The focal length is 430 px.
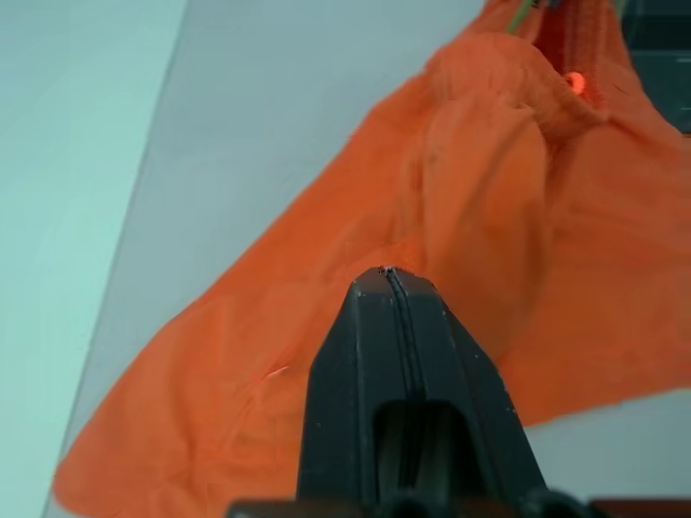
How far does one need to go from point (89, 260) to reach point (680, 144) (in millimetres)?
421

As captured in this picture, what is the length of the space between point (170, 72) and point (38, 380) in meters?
0.333

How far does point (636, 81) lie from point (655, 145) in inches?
1.35

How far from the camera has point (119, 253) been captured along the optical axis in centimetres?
35.9

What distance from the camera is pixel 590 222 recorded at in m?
0.205

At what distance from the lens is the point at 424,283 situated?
7.9cm

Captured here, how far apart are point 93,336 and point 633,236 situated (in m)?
0.360

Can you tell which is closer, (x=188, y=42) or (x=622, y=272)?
(x=622, y=272)

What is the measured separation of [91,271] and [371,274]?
348 millimetres

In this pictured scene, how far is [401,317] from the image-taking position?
0.231ft

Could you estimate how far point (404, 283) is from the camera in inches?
3.11

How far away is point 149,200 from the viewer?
1.249 ft

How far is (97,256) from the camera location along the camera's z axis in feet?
1.197

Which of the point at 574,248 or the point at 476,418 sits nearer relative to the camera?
the point at 476,418

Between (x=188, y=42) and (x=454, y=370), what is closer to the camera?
(x=454, y=370)

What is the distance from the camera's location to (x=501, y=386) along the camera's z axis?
65 millimetres

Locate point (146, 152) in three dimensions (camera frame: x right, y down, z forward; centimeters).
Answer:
(-19.1, -10.2, 41.3)

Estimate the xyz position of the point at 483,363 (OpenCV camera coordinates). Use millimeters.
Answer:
(22, 17, 68)

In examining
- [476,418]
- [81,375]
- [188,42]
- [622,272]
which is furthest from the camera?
[188,42]

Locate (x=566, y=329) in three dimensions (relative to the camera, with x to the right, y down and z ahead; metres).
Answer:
(0.103, 0.034, 0.196)

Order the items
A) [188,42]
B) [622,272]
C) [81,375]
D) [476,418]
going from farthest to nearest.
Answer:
[188,42], [81,375], [622,272], [476,418]

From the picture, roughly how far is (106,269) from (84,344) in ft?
0.215

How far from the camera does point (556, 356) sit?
194 mm
